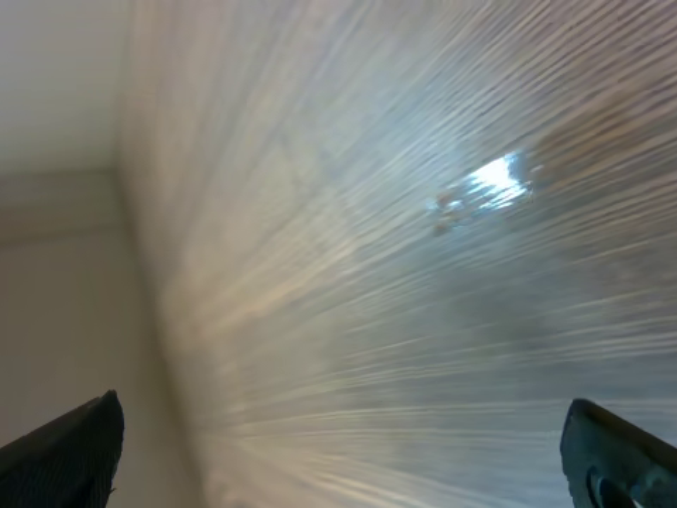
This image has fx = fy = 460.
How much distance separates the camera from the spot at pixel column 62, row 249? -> Looks like 78.6 centimeters.
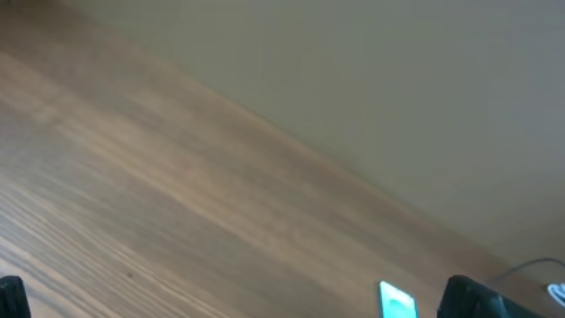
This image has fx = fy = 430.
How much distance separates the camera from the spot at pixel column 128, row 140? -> Looks like 65.0 centimeters.
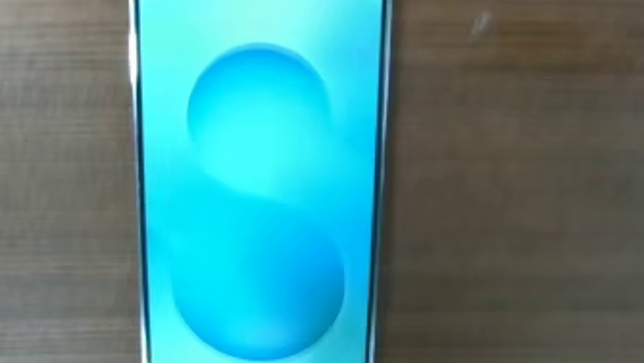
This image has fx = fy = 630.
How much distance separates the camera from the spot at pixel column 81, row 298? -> Looks like 19.0 centimeters.
